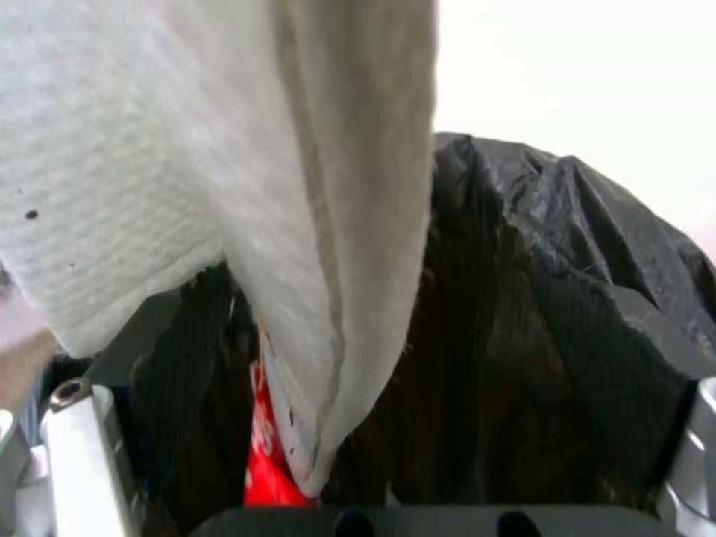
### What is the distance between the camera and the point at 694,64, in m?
About 0.601 metres

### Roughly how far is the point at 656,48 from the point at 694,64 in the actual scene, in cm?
About 5.9 centimetres

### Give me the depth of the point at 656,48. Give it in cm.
About 63.0 centimetres

